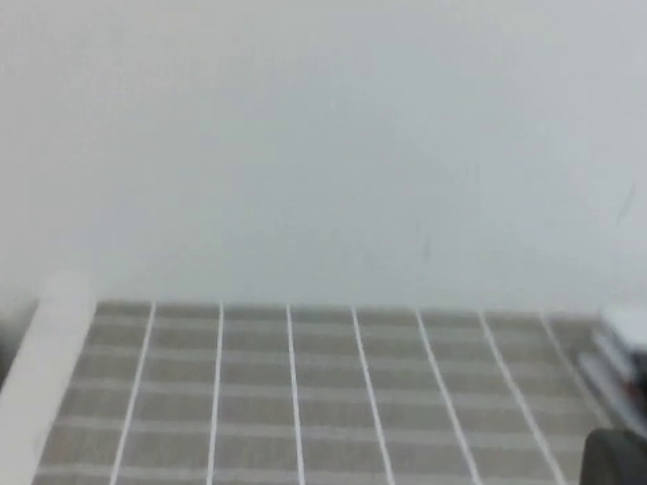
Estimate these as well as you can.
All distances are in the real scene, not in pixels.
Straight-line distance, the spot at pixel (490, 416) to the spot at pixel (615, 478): 44.0cm.
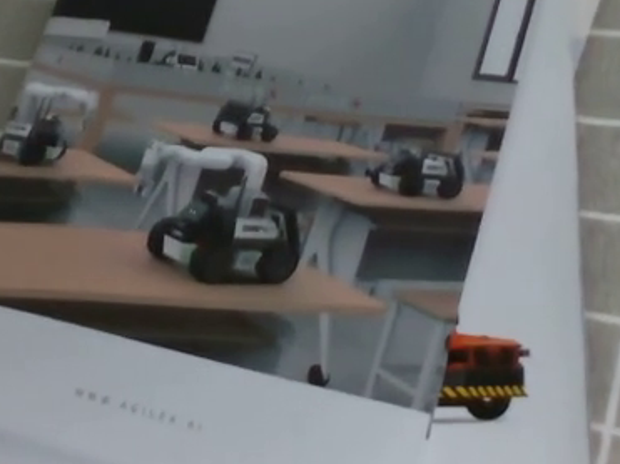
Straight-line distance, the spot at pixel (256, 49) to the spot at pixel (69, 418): 17.4cm.
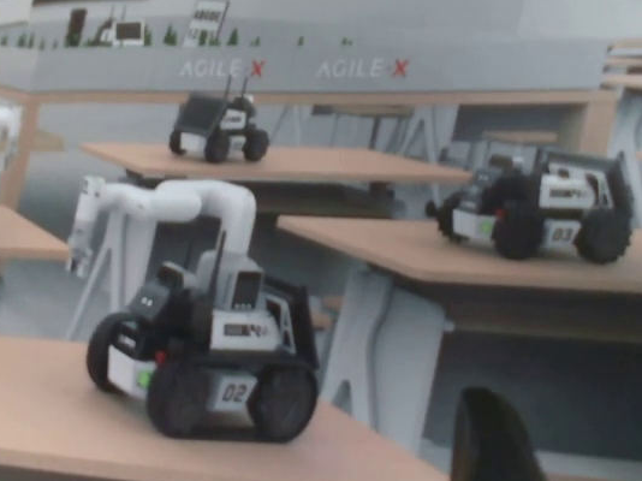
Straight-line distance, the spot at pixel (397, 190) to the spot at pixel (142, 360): 7.3cm.
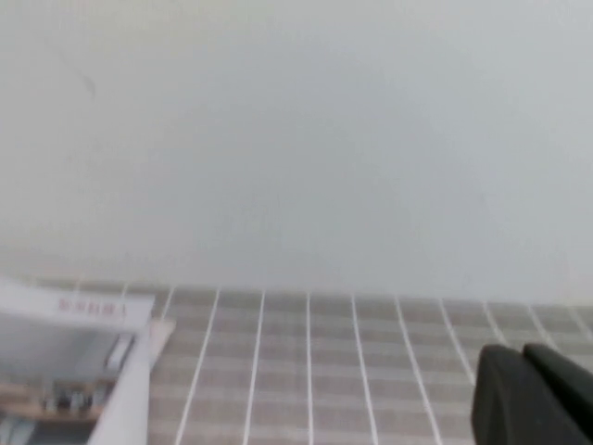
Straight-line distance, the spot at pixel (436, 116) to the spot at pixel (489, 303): 18.6cm.
